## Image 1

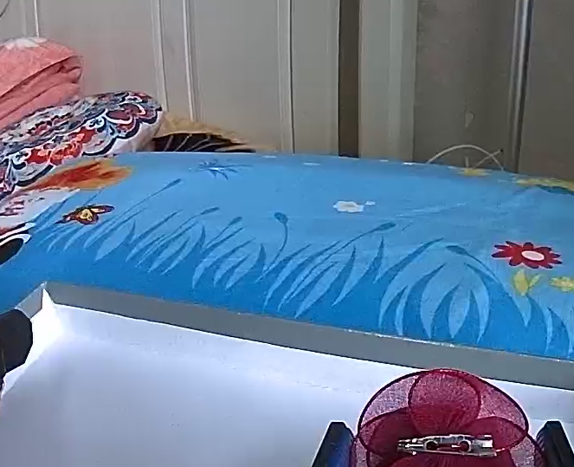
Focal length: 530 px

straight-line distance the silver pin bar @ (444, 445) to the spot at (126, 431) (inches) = 6.1
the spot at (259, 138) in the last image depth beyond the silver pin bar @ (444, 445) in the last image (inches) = 33.1
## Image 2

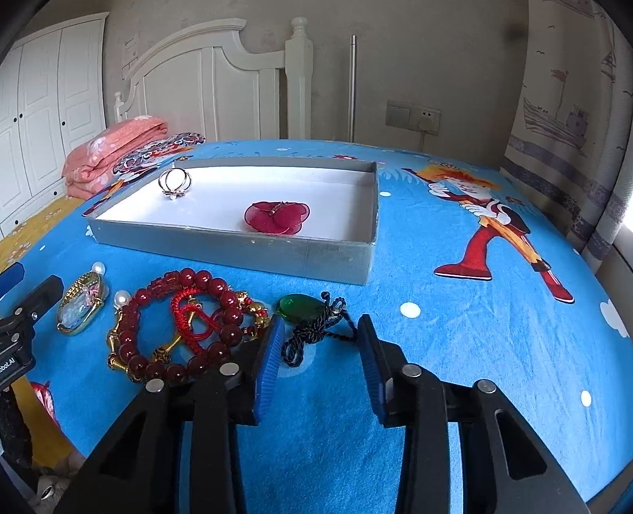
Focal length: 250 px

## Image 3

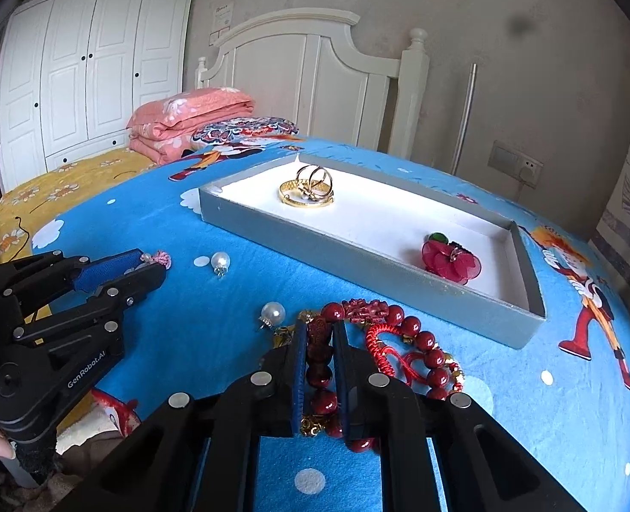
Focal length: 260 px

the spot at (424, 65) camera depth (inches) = 24.4
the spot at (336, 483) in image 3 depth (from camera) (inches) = 3.1
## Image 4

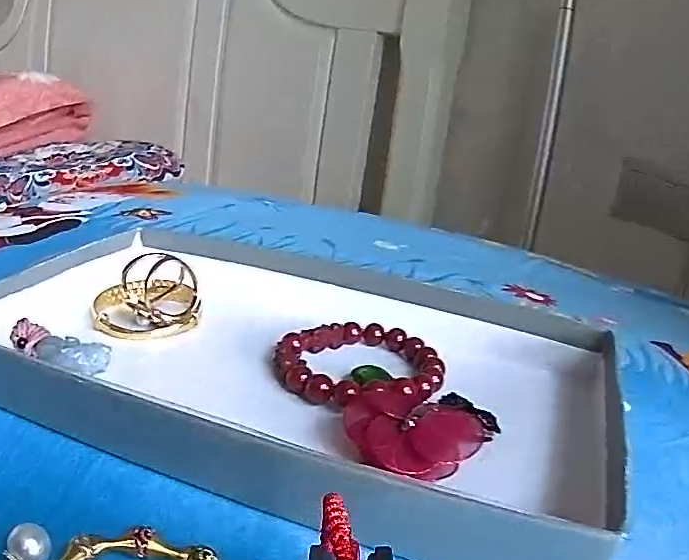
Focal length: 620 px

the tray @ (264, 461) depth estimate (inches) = 7.1
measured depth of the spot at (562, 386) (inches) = 11.7
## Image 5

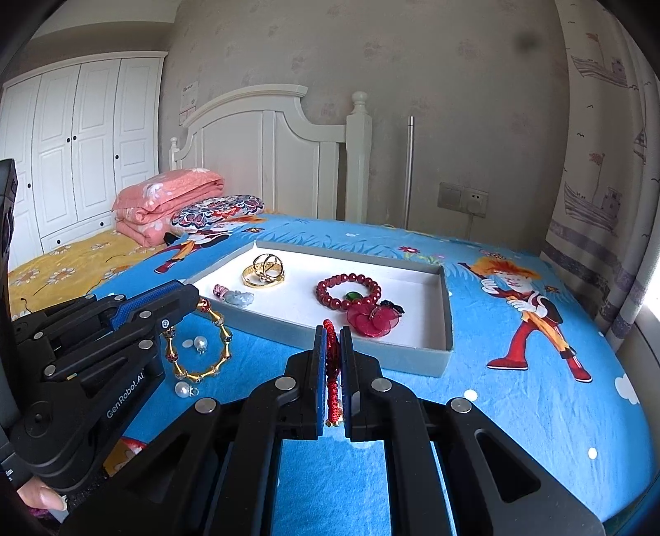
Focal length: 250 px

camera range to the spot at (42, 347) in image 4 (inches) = 10.0
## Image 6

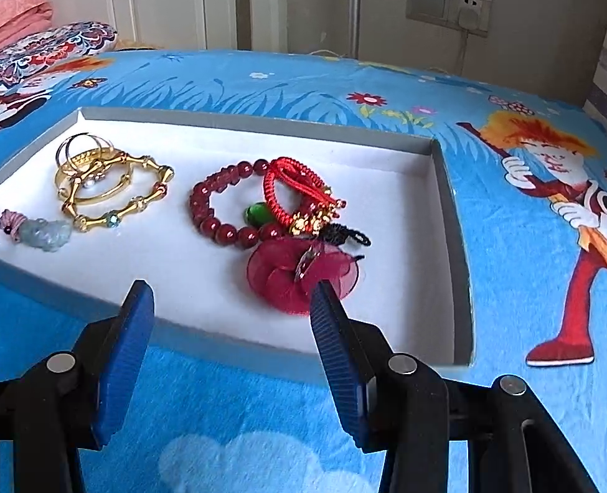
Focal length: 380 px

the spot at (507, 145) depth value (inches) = 12.6
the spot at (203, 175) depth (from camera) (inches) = 9.9
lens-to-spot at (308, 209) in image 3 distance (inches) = 10.4
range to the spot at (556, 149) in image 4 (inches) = 33.1
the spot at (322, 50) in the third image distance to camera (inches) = 31.8
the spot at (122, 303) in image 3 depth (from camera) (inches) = 4.5
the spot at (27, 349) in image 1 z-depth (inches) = 6.7
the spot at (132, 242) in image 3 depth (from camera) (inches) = 7.9
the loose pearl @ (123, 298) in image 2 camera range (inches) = 5.2
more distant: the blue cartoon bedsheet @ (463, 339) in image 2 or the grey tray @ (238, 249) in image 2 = grey tray
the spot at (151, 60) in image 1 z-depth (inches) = 40.5
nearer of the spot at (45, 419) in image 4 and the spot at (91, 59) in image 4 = spot at (45, 419) in image 4
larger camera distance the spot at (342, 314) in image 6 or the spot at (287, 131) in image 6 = spot at (287, 131) in image 6
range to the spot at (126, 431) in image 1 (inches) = 8.1
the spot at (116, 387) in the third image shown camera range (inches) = 3.8
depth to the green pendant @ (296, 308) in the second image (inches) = 5.3
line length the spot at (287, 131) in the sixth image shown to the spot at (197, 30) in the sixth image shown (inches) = 28.7
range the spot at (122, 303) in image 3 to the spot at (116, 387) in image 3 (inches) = 1.8
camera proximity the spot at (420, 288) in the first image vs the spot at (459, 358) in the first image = spot at (459, 358) in the first image
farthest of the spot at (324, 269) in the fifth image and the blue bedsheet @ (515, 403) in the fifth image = spot at (324, 269) in the fifth image
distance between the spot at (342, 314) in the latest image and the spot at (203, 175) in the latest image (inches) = 7.1
